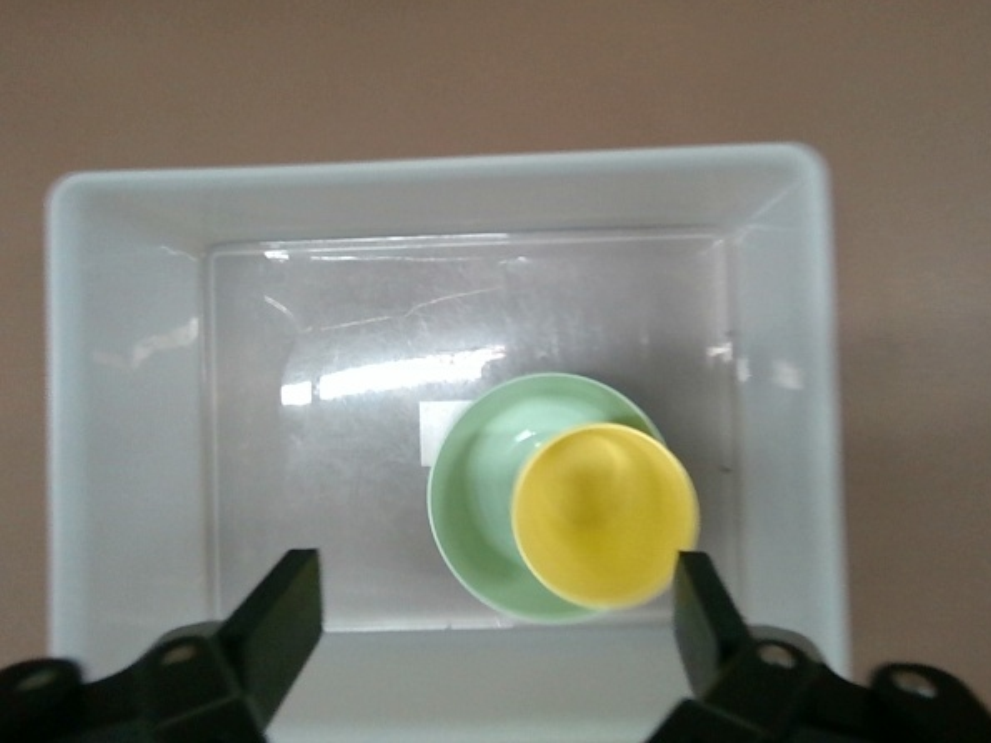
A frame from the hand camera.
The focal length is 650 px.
Measure how far the yellow cup near (605, 510) is from the gripper's fingertips. No need to be exact. Say it as you would aloud. one hundred fifty-three millimetres
What's the left/right, up/down, in/out move that gets the jaws onto the mint-green bowl near (523, 410)? No need to be exact. Say it as you would aloud. right by two millimetres; up by fourteen millimetres; forward by one hundred eighty-four millimetres
